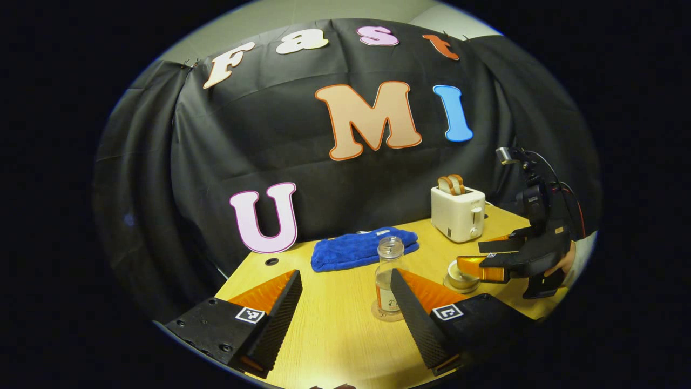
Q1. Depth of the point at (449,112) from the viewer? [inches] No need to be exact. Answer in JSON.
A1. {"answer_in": 21}

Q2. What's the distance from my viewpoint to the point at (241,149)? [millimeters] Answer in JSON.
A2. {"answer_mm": 541}

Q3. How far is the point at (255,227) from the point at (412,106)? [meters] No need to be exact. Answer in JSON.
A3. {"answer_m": 0.77}

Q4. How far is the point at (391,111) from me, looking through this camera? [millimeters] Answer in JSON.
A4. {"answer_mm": 524}

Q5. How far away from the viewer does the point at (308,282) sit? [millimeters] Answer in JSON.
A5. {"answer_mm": 383}

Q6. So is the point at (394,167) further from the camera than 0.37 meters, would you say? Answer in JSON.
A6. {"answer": true}

